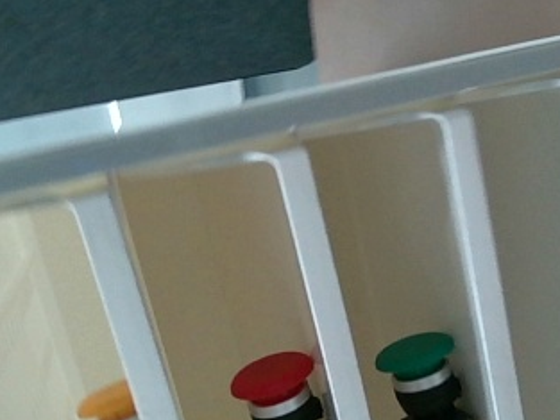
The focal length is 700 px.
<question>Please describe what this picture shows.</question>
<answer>The picture shows a tilted close-up of a pale metallic frame with several bars, with round mushroom-shaped buttons along the lower edge and a dark surface at the upper left.</answer>
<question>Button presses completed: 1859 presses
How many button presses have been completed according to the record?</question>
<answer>1859 presses</answer>
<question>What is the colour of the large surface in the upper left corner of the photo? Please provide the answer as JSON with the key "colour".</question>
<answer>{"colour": "dark grey"}</answer>
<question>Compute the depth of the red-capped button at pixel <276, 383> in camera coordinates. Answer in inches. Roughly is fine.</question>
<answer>about 12 inches</answer>
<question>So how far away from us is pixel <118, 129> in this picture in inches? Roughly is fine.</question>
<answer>about 9 inches</answer>
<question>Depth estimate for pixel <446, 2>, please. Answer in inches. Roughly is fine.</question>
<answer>about 17 inches</answer>
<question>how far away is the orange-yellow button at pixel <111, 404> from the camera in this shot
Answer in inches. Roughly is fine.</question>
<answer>about 12 inches</answer>
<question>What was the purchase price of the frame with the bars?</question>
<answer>The price of the frame cannot be determined from the photo.</answer>
